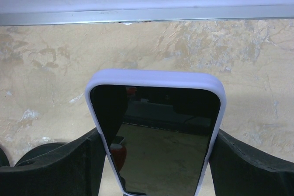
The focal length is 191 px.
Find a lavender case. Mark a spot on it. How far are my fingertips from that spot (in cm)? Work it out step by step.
Where the fingertips would meet: at (156, 127), depth ≈ 15.0 cm
Lavender case: at (157, 109), depth ≈ 10.2 cm
Forward = object depth − fingertip depth = 10.2 − 15.0 = -4.8 cm
Right of the fingertips ≈ 0.1 cm
Down from the fingertips ≈ -1.4 cm
Distance = √(forward² + right² + down²) = √((-4.8)² + 0.1² + (-1.4)²) = 5.0 cm
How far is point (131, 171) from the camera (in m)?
0.154
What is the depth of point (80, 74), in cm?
27.7
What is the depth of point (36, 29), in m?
0.292
